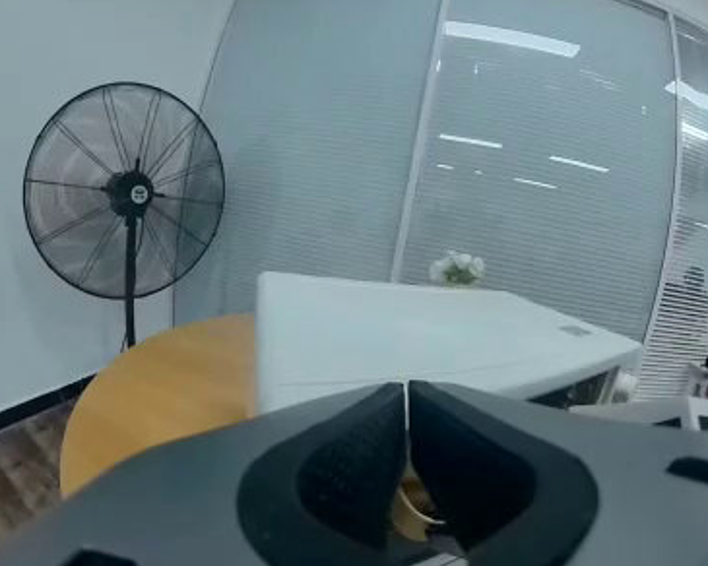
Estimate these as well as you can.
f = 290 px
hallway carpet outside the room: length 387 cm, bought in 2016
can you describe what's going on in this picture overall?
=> it's an indoor room seen from just behind a dark gripper, with a white boxy appliance sitting on a round wooden table. a black fan stands by the wall, and there are glass panels with blinds along the back. some white flowers poke up from behind the appliance.
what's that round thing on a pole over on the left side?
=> it's a black standing fan with a wire cage.
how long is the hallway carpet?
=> the hallway carpet is 387 cm long.
I want to know how far the surface at (x=625, y=334) is from the camera. Answer in cm. Roughly is fine.
=> 87 cm
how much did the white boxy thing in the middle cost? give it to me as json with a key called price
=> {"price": "can't tell from the photo"}
